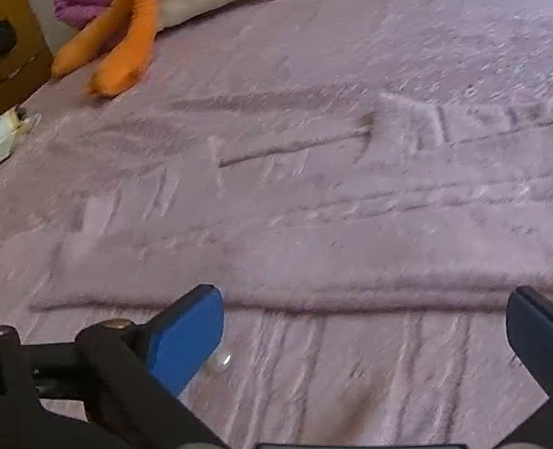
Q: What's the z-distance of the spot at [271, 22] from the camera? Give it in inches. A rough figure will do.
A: 33
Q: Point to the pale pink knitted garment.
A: [437, 213]
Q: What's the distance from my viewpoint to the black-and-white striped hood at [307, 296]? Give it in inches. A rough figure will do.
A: black-and-white striped hood not visible
